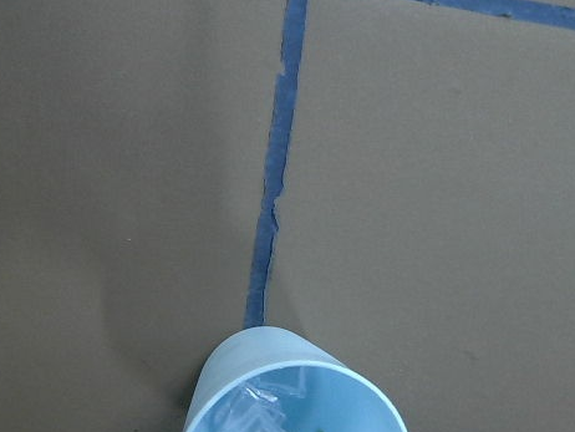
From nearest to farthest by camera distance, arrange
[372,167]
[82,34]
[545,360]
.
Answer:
[82,34] < [372,167] < [545,360]

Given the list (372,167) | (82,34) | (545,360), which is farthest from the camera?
(545,360)

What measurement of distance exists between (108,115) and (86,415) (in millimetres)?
128

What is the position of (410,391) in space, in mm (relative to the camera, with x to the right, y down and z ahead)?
(57, 82, 272)

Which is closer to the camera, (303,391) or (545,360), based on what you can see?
(303,391)

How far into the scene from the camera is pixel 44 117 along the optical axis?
0.776 ft

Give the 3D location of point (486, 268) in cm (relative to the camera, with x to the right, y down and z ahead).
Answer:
(9.4, 2.5, 27.5)

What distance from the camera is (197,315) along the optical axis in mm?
253

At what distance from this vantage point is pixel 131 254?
0.808 ft

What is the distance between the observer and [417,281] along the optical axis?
26.9 centimetres

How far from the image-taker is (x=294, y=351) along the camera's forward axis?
199 millimetres

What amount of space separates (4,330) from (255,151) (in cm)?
12.9

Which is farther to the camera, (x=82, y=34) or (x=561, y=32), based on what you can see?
(x=561, y=32)

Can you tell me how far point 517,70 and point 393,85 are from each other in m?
0.060

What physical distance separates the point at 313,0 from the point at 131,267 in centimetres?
14.0

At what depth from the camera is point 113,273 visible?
0.245 metres

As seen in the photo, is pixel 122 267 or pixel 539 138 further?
pixel 539 138

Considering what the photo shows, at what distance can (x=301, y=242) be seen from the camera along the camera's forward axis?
25.9 cm

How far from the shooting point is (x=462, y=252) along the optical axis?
0.272 meters

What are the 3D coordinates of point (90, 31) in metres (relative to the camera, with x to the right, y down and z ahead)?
(-0.081, -0.076, 0.237)

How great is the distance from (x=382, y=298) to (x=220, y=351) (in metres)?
0.079

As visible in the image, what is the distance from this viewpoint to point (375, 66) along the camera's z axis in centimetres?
25.9

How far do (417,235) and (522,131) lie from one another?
70mm
